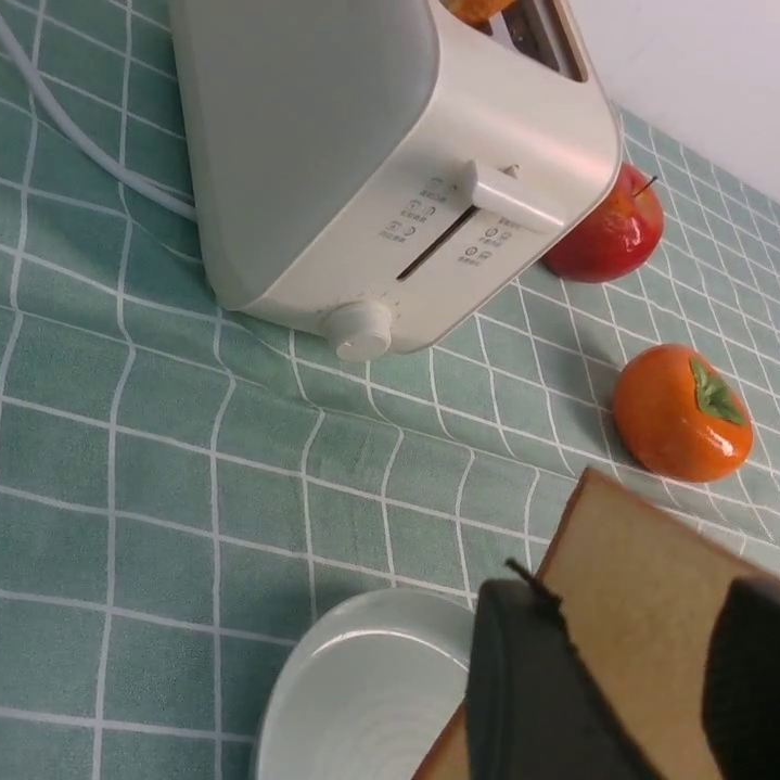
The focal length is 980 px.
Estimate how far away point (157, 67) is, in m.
0.512
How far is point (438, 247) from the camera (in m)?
0.411
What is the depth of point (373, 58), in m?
0.373
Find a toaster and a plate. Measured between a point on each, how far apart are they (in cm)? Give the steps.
Toaster: at (406, 136), depth ≈ 35.2 cm
Plate: at (372, 678), depth ≈ 39.8 cm
Difference in the image plane ≈ 20.8 cm
Depth difference = 39.8 - 35.2 = 4.6 cm
Straight-line distance = √(difference in the image plane² + depth difference²) = √(20.8² + 4.6²) = 21.3 cm
